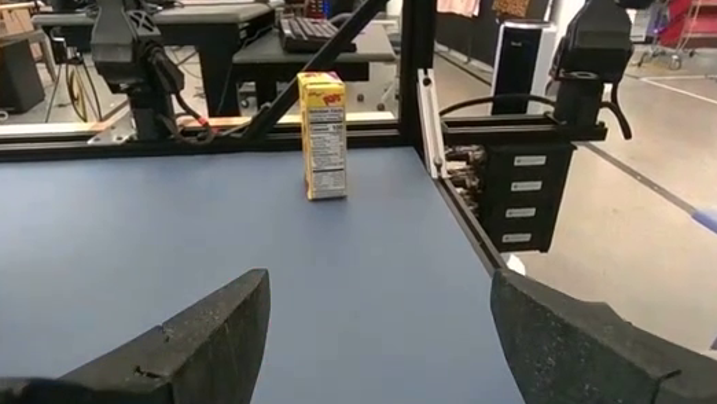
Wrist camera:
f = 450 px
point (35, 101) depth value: 374.3 cm.
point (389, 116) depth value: 69.6 cm.
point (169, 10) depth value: 101.9 cm.
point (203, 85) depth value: 98.4 cm.
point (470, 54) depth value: 516.1 cm.
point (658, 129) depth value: 317.0 cm.
